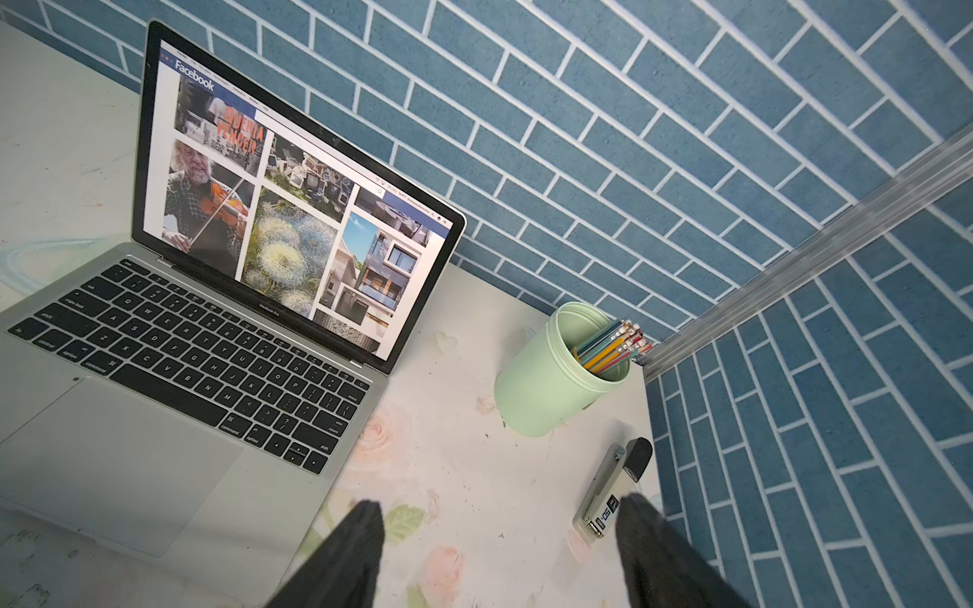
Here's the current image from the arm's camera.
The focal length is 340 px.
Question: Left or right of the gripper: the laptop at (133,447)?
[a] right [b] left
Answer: b

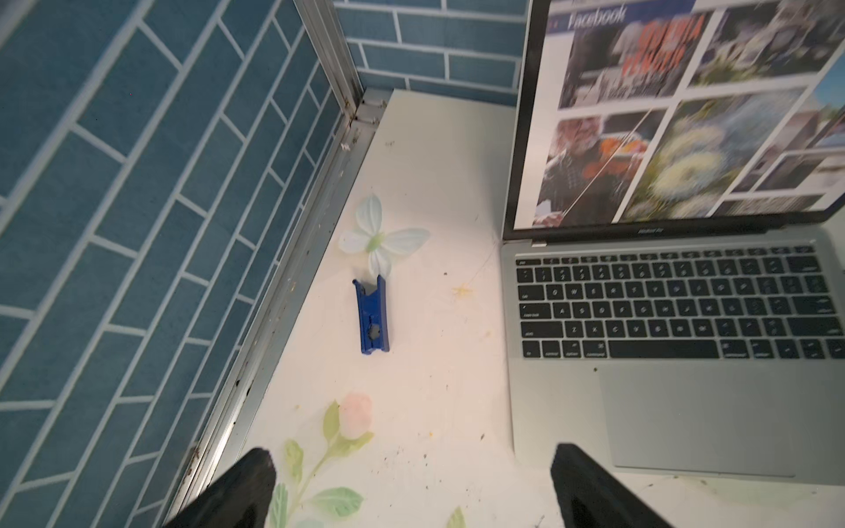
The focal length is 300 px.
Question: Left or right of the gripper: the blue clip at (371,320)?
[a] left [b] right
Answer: a

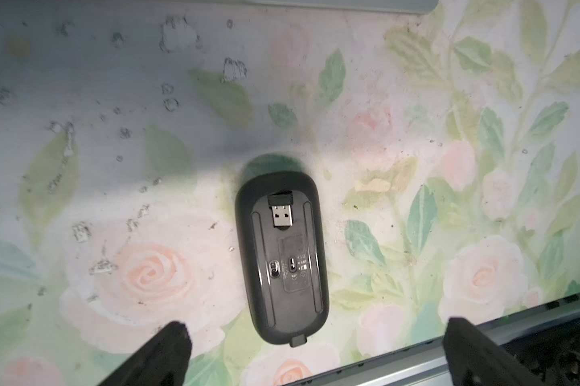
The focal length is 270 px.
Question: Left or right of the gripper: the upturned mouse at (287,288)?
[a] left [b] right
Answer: a

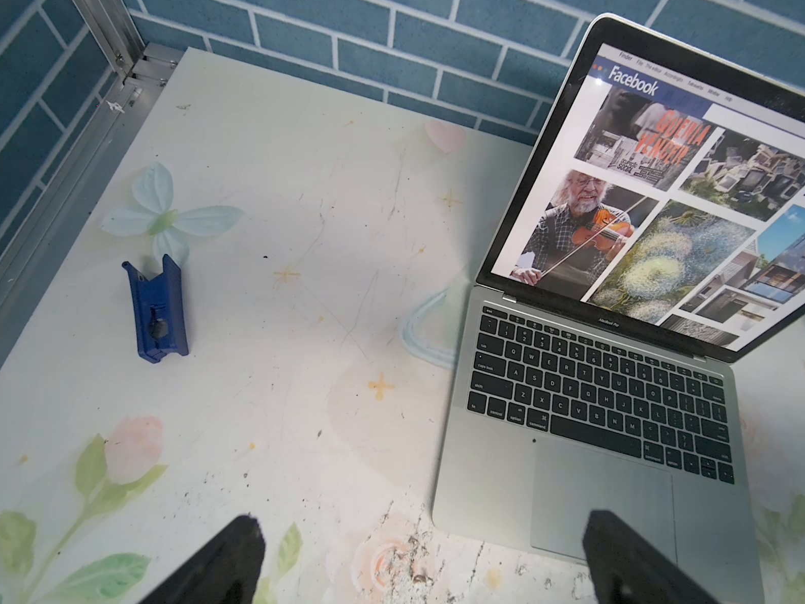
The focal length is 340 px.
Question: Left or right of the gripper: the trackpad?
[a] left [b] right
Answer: b

